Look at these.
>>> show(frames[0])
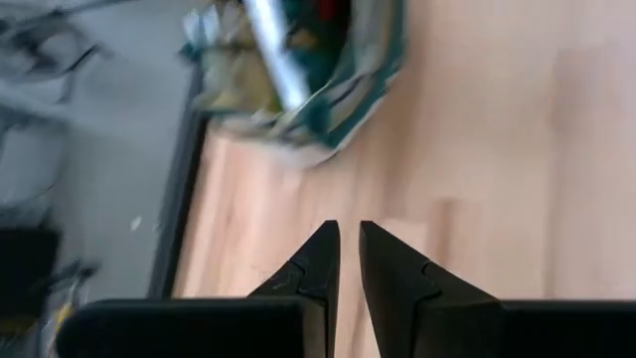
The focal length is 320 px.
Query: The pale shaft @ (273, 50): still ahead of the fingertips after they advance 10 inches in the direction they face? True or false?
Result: false
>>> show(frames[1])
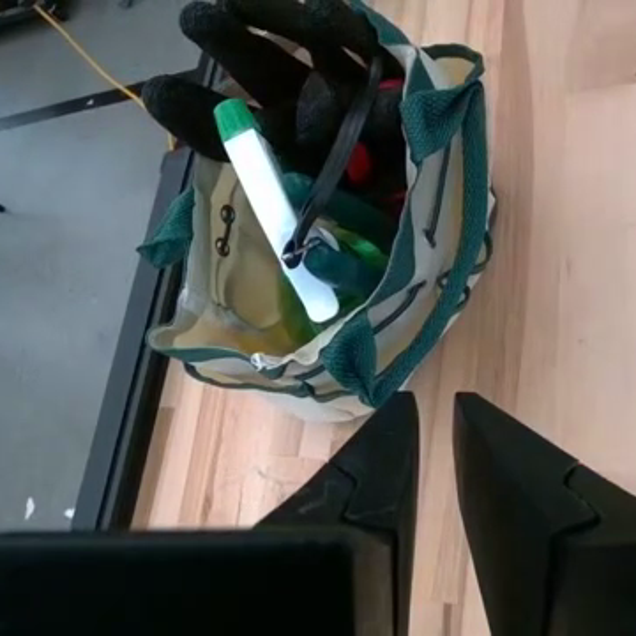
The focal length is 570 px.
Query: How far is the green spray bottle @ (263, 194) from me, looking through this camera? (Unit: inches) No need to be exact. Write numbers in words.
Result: nine inches
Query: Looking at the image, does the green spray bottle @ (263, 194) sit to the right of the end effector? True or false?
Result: false
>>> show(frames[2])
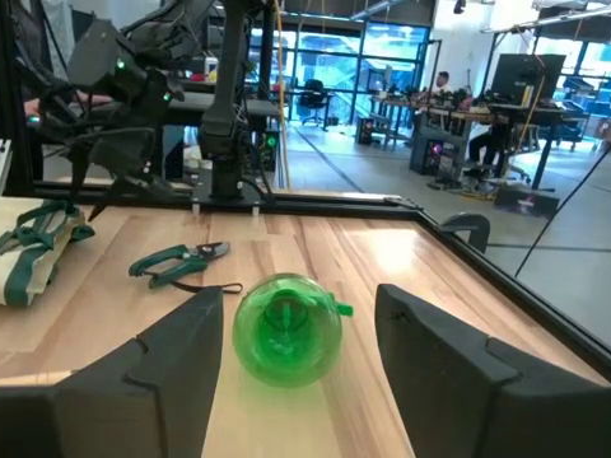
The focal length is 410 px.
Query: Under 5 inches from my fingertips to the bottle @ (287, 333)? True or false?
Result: false
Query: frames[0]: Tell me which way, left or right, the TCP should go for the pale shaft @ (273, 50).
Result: left
